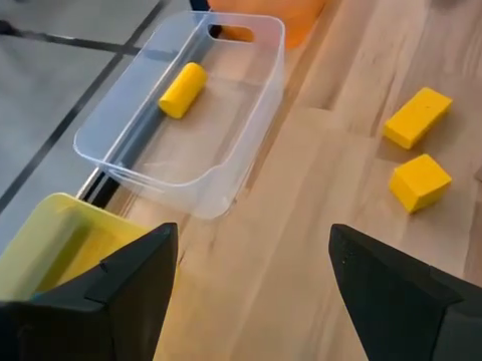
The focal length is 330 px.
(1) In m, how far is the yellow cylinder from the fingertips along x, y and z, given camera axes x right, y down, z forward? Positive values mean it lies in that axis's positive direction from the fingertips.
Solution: (-0.071, -0.110, 0.254)
